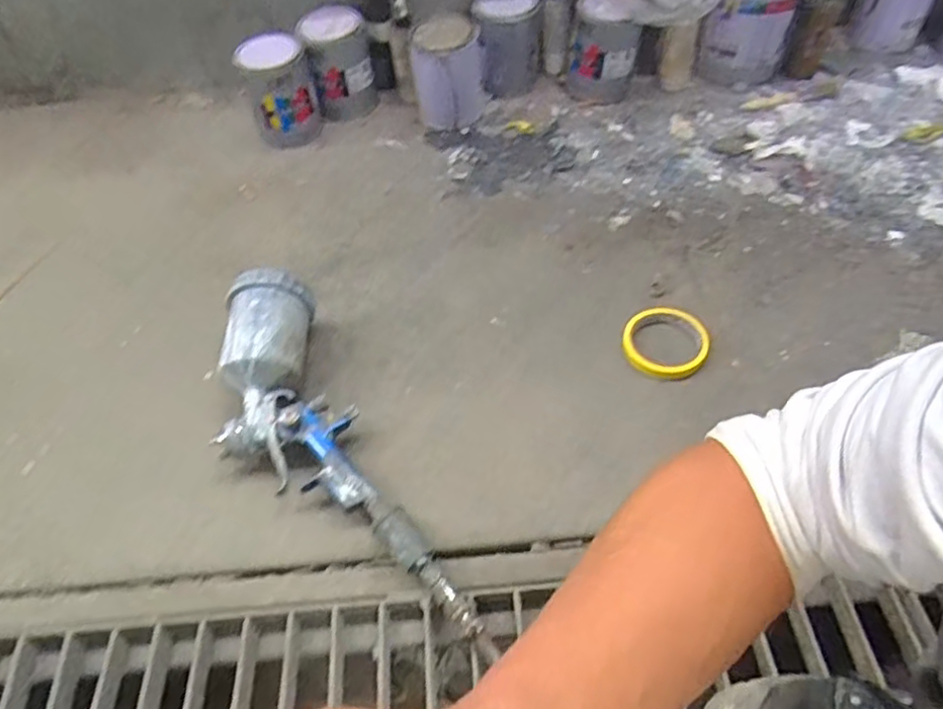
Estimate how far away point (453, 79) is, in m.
0.95
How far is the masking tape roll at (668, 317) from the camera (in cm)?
74.6
